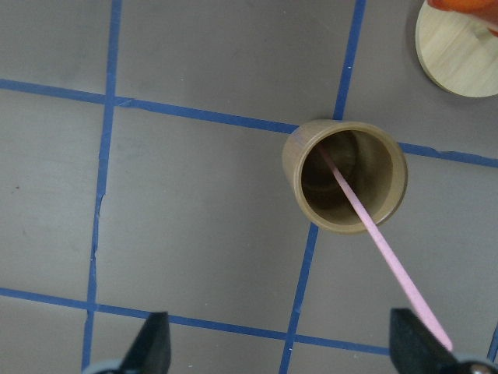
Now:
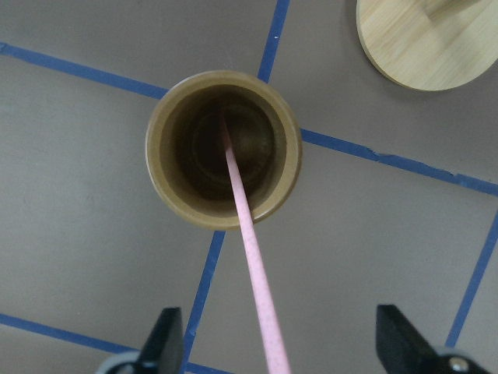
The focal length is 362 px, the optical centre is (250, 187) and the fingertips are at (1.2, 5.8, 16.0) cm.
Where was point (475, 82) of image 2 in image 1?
out of view
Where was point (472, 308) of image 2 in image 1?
out of view
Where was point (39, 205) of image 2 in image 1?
[169, 222]
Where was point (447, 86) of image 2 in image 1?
[495, 92]
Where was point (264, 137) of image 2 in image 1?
[348, 151]
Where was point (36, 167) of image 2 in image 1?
[164, 192]
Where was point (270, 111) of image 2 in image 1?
[367, 137]
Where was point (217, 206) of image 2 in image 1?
[335, 215]
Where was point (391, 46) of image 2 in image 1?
[447, 64]
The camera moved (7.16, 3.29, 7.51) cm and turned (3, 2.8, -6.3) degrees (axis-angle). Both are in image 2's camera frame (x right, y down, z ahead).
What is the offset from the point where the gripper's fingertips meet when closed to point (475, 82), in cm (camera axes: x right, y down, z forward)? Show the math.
Same point in image 1: out of view, so can't triangulate
Depth: about 30.2 cm
Right of the camera = (x - centre x) * depth / focal length = (475 - 250) * 30.2 / 362 = 18.8 cm
Down from the camera = (y - centre y) * depth / focal length = (82 - 187) * 30.2 / 362 = -8.8 cm
From the fingertips = (right, down, depth) - fingertips = (18.8, -8.8, 30.2) - (1.2, 5.8, 16.0) = (17.6, -14.6, 14.2) cm
Would closing now pinch that exact spot? no
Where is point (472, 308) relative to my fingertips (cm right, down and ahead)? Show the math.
Same point in image 1: out of view, so can't triangulate
Depth: about 33.4 cm
Right of the camera = (x - centre x) * depth / focal length = (472 - 250) * 33.4 / 362 = 20.5 cm
Down from the camera = (y - centre y) * depth / focal length = (308 - 187) * 33.4 / 362 = 11.2 cm
From the fingertips = (right, down, depth) - fingertips = (20.5, 11.2, 33.4) - (1.2, 5.8, 16.0) = (19.3, 5.4, 17.4) cm
Would closing now pinch that exact spot? no
